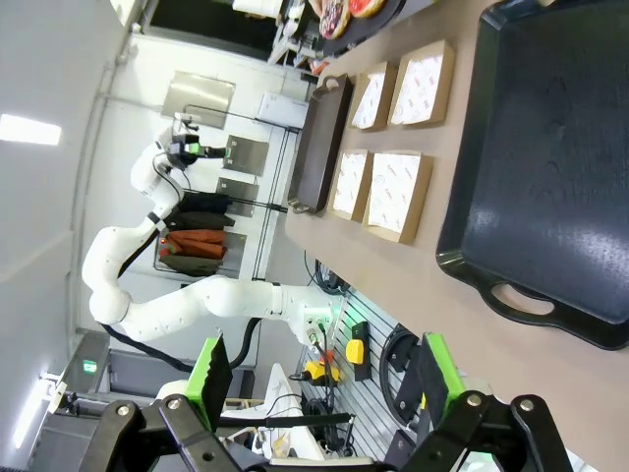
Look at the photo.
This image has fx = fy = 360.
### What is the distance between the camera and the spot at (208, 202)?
about 152.3 in

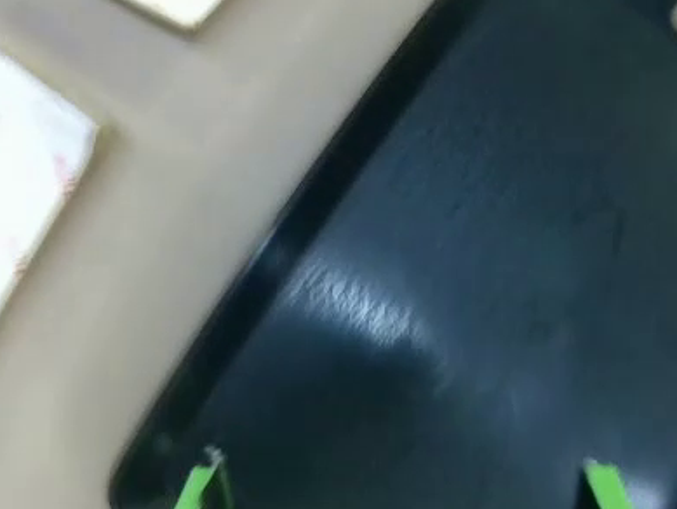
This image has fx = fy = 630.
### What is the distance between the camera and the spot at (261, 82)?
about 11.3 in

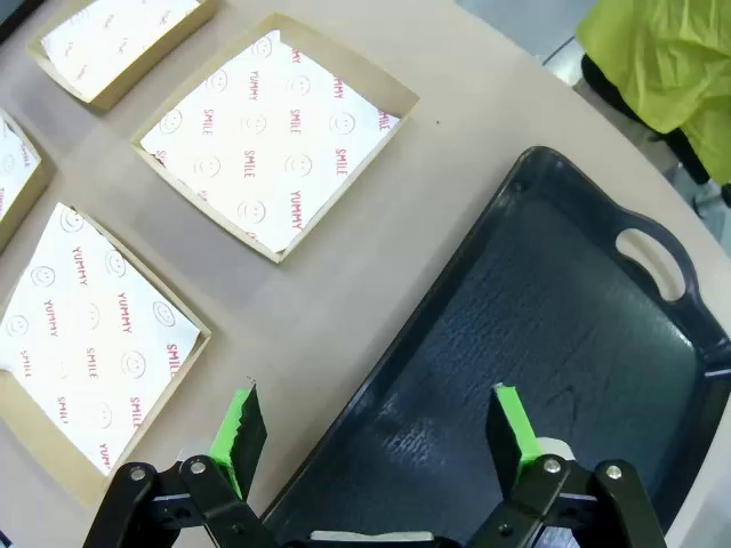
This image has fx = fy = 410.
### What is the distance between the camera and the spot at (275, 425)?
about 9.4 in

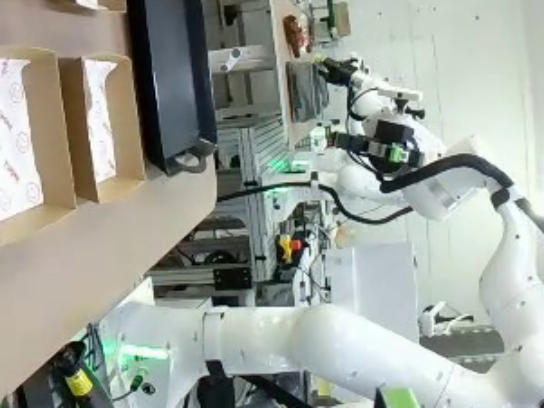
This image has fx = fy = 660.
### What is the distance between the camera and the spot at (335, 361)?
about 37.7 in

